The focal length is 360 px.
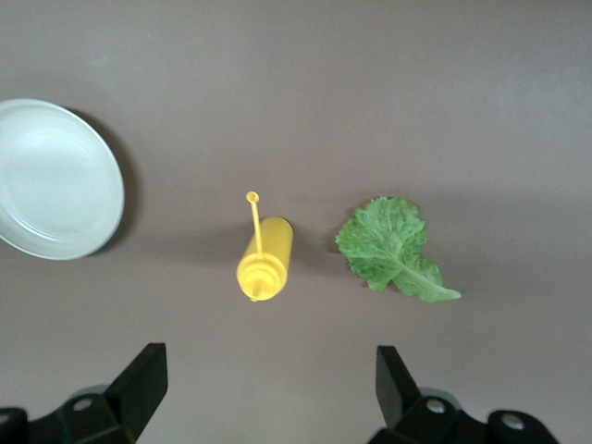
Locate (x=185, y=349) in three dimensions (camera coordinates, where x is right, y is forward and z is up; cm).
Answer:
(-16.8, 52.9, -18.6)

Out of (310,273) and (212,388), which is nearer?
(310,273)

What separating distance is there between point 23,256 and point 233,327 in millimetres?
310

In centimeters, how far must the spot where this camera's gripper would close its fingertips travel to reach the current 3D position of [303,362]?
39.3

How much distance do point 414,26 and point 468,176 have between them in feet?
0.616

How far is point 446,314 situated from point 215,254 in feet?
1.084

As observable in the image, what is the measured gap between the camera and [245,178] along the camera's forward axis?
0.456 m

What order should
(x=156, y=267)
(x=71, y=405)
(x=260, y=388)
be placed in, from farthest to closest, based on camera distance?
(x=260, y=388) → (x=156, y=267) → (x=71, y=405)

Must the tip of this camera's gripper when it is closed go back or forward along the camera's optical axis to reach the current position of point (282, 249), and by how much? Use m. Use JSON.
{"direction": "forward", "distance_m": 0.218}

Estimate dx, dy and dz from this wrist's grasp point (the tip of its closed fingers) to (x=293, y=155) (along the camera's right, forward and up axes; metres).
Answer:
(0.005, 0.282, 0.144)

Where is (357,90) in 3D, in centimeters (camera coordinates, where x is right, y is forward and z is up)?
(7.0, 42.2, 15.8)

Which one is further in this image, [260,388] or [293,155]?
[260,388]

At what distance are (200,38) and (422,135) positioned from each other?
0.938ft

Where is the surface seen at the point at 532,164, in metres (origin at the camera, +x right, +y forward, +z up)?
(0.289, 0.438, 0.074)

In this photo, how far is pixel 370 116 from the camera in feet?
1.408

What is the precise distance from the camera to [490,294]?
488 mm

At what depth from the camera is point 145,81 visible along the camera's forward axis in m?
0.427

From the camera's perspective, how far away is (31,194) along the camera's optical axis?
463 millimetres

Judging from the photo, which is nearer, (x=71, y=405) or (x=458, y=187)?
(x=71, y=405)

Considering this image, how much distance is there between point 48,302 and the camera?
1.689 ft

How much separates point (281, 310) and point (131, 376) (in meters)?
0.392

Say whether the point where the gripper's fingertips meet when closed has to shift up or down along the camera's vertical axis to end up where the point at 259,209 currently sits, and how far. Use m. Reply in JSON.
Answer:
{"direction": "up", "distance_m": 0.078}

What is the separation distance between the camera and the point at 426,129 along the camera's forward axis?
43.1 centimetres

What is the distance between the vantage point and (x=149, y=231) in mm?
480

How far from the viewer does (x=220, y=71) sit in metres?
0.421

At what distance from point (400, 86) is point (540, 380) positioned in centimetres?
47.0

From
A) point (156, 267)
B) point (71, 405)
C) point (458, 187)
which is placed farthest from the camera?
point (156, 267)
